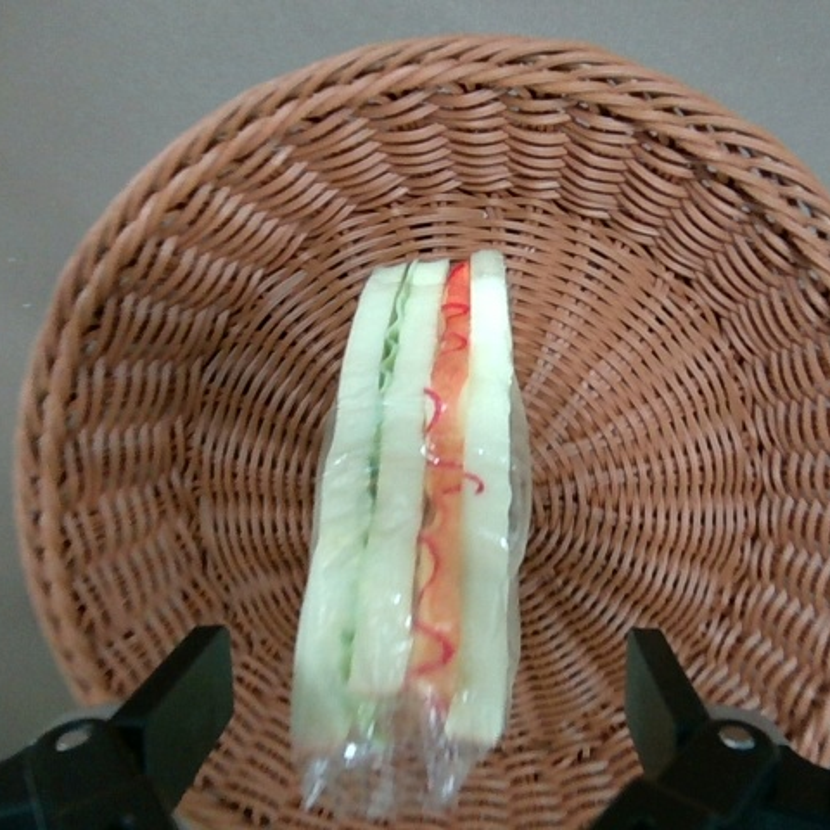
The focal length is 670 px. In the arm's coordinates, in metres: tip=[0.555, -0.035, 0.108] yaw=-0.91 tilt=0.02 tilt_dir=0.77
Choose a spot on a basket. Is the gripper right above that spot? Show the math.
Basket: at (723, 398)
Going straight down, the gripper lands at: (433, 638)
Gap right in the picture ≈ 0.102 m
Gap up in the picture ≈ 0.048 m
Picture right, in the arm's axes = (cos(yaw), sin(yaw)) = (cos(-0.91), sin(-0.91)) = (0.614, -0.790)
Picture up, in the arm's axes = (-sin(yaw), cos(yaw)) = (0.790, 0.614)
Move = gap right * picture right + gap up * picture up = 0.102 * (0.614, -0.790) + 0.048 * (0.790, 0.614) = (0.101, -0.051) m
Goal = tip + move = (0.555, -0.035) + (0.101, -0.051) = (0.656, -0.086) m
Length of the move = sqrt(0.101^2 + (-0.051)^2) = 0.113 m
Lined up (within 0.02 m)? 0.113 >= 0.02, so no
